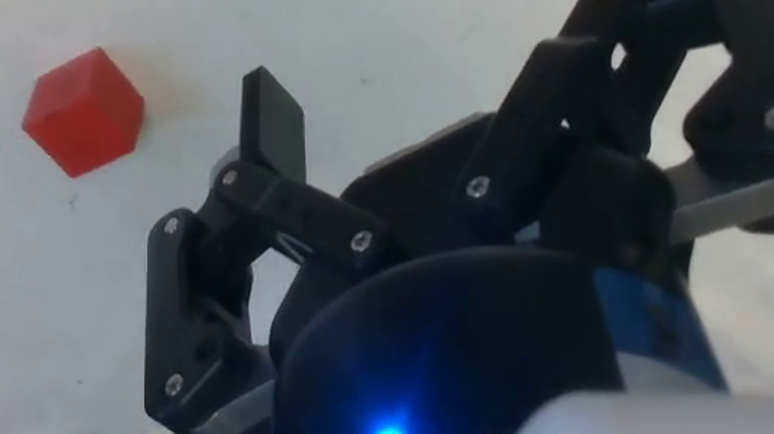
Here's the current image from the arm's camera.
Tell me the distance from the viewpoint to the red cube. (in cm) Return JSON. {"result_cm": 53.6}
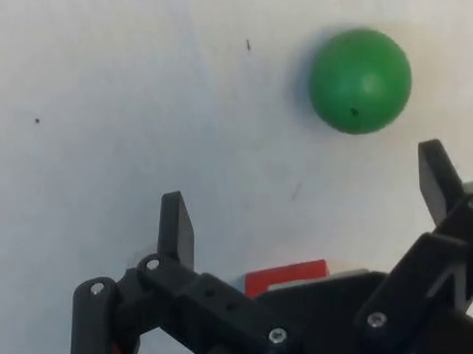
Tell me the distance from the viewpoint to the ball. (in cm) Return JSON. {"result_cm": 27.2}
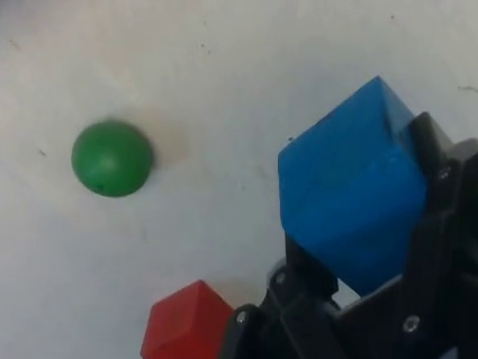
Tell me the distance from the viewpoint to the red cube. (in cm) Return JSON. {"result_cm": 46.1}
